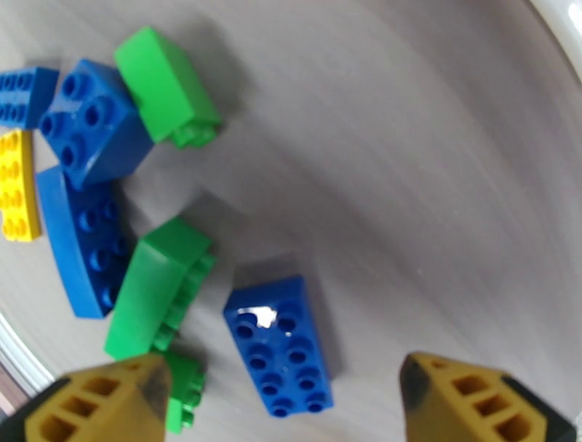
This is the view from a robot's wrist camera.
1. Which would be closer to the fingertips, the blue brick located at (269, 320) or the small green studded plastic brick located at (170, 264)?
The blue brick.
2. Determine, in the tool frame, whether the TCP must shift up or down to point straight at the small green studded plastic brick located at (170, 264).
Up.
